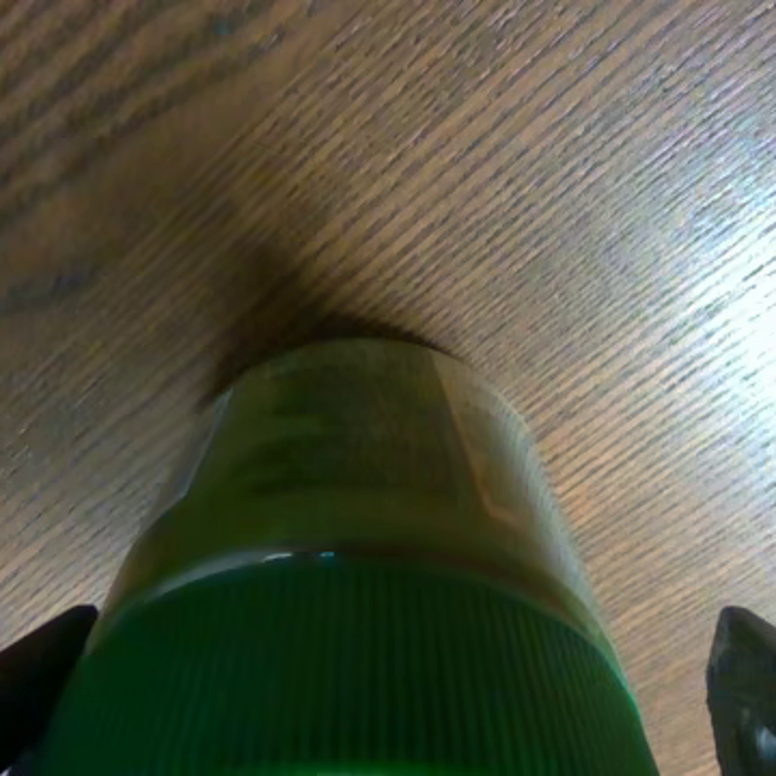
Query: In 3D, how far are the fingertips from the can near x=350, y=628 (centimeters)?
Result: Around 3.7 cm
